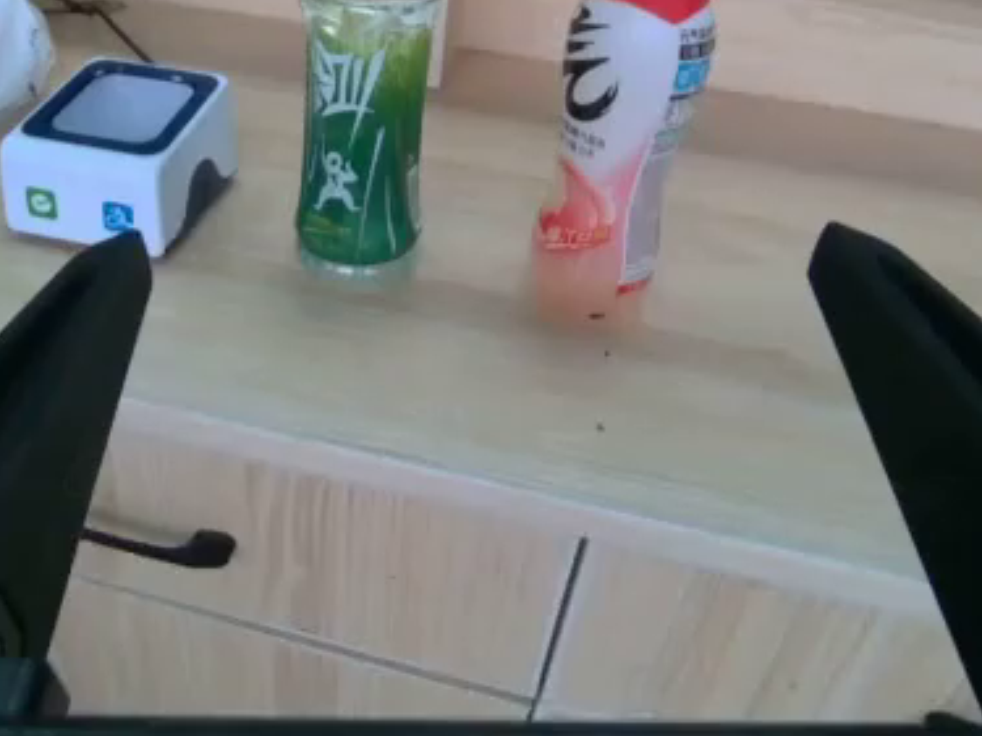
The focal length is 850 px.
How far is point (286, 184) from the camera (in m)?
0.56
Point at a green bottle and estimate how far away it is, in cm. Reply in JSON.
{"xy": [365, 69], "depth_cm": 38.8}
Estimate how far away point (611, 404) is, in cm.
43.2
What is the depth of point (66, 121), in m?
0.47
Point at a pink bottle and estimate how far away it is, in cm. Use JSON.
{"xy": [624, 106], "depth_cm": 37.0}
